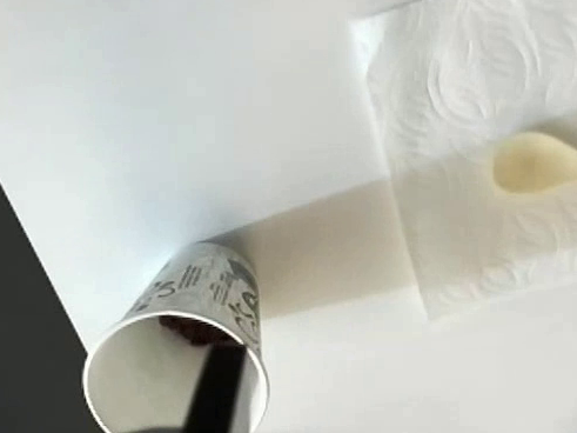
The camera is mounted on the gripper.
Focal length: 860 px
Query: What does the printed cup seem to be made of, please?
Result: Paper or card
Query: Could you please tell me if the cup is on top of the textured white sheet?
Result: No, the cup is on the plain white surface, away from the textured sheet.
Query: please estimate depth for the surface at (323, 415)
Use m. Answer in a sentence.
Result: The surface at (323, 415) sits about 0.544 m away.
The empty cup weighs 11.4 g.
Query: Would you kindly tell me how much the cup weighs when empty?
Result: 11.4 g
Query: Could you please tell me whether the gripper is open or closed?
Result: I can't tell, as only a dark, blurry part of the gripper is in view.
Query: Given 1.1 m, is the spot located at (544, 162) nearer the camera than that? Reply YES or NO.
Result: YES
